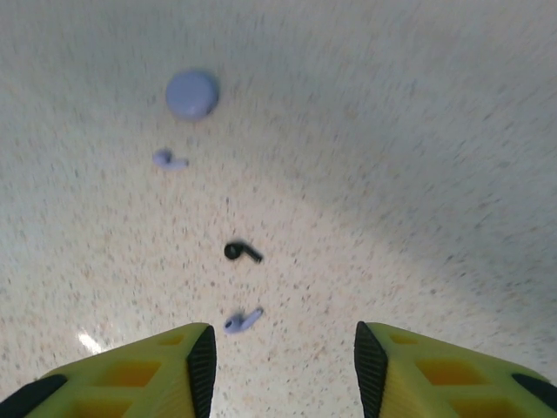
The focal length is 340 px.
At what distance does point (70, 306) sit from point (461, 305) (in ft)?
1.08

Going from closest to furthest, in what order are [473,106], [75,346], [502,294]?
[502,294] → [75,346] → [473,106]

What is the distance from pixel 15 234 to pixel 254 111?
257mm

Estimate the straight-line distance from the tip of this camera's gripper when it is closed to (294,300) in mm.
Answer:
192

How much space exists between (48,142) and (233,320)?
264mm

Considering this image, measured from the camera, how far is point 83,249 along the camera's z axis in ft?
1.02

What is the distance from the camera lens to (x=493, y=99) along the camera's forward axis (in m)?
0.31

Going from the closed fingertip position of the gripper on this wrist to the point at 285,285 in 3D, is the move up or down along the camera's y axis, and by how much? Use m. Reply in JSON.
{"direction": "down", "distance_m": 0.026}

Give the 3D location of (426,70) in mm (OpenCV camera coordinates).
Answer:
(141, -135, 323)

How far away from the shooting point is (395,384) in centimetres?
6.3

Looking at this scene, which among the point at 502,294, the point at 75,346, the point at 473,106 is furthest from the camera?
the point at 473,106

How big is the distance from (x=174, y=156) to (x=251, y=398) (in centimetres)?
22.3

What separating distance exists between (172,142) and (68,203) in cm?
11.5

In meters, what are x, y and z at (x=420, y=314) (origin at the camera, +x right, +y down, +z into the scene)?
(0.112, 0.081, 0.269)

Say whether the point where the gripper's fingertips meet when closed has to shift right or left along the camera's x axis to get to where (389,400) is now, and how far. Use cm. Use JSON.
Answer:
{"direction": "right", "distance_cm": 2.0}

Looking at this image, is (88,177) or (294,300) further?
(88,177)

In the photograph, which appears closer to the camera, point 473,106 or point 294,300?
point 294,300

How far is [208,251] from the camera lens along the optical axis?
0.30 meters

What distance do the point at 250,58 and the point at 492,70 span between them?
0.763ft

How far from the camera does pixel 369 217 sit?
0.961ft

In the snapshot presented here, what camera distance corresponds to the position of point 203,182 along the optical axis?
316 millimetres

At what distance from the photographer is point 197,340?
77mm

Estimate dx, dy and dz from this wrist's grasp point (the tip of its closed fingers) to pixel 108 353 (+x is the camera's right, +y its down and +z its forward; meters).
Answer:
(-0.037, -0.005, -0.023)

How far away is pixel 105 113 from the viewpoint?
346mm

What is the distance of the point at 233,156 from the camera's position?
0.32 meters

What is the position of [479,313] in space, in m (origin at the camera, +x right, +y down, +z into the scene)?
(0.157, 0.079, 0.265)

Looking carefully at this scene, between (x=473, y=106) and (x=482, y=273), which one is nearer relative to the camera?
(x=482, y=273)
